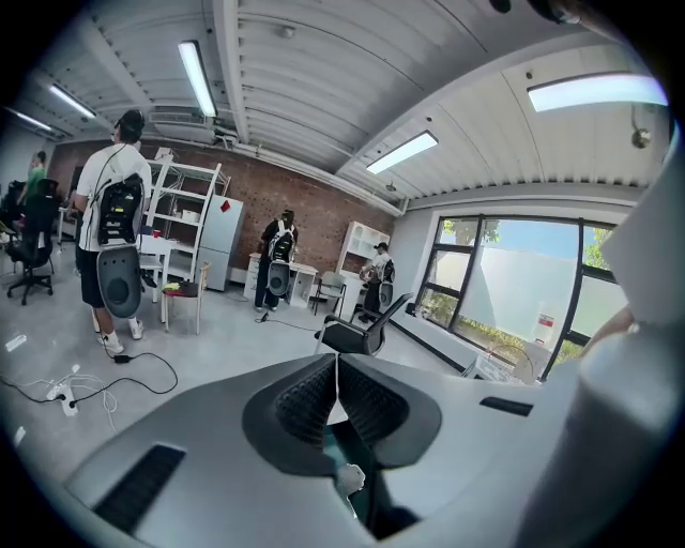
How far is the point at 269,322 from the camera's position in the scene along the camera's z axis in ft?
6.428

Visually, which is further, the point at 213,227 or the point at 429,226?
the point at 429,226

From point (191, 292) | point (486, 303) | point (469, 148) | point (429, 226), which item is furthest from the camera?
point (429, 226)

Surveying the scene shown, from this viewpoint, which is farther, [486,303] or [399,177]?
[399,177]

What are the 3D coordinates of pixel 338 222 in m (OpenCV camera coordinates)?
(-0.010, -1.135, 3.352)

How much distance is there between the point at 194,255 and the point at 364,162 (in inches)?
120.12

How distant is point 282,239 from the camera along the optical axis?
1992 millimetres

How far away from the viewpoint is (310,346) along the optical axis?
1747 millimetres

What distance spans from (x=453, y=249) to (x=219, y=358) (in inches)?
148.40

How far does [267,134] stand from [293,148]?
0.555 metres

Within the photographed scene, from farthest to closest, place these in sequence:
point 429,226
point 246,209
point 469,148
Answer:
point 429,226 → point 246,209 → point 469,148

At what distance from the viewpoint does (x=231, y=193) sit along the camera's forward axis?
244.6 cm

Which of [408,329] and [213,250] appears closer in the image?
[213,250]

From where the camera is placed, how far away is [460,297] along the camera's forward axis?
2358 millimetres

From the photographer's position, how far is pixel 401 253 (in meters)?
3.538

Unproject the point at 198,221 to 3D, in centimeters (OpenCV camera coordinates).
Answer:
(-210.9, -81.3, 190.4)

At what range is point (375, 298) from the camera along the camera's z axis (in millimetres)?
2949

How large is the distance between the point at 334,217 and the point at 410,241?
1745 mm

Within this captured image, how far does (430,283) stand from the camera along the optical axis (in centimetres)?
302.1

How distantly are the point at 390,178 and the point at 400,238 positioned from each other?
1414 millimetres

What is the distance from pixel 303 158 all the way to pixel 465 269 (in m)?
3.763

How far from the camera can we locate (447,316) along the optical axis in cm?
255.0

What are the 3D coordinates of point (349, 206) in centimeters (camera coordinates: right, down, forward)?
(22.4, -151.2, 336.3)
